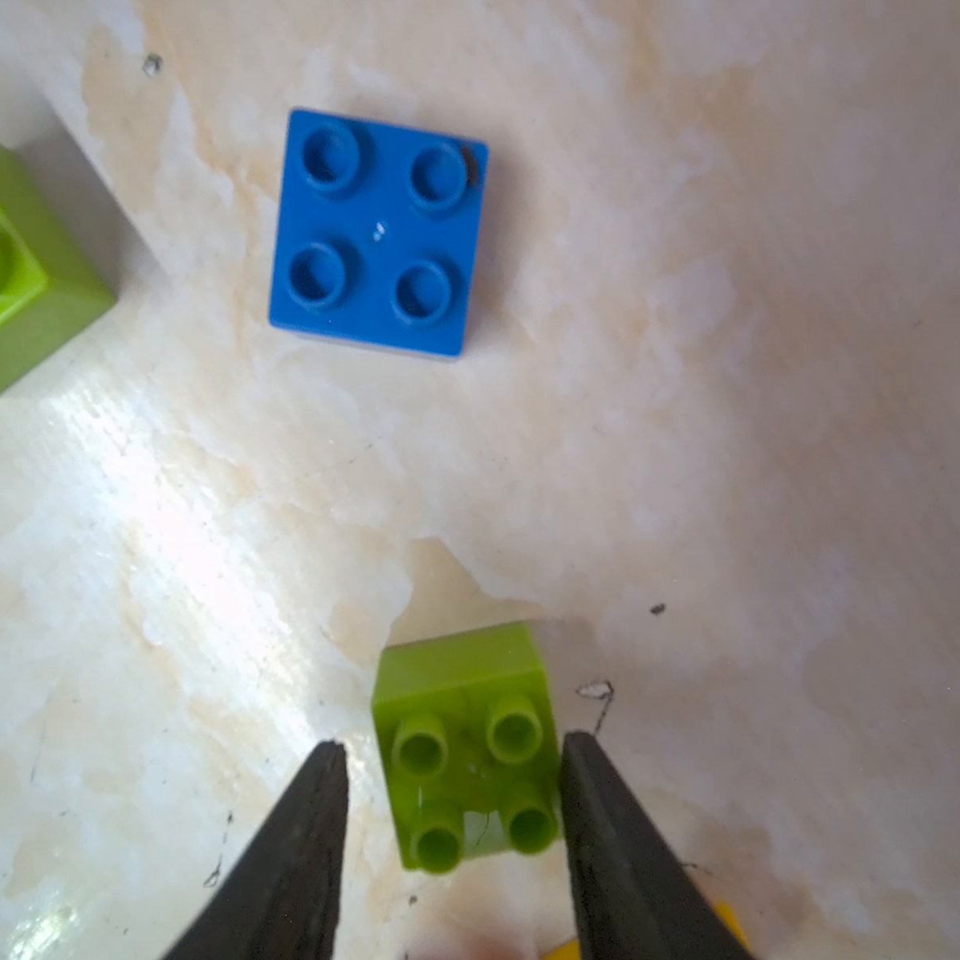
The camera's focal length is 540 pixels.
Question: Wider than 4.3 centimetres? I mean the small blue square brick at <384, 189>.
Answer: No.

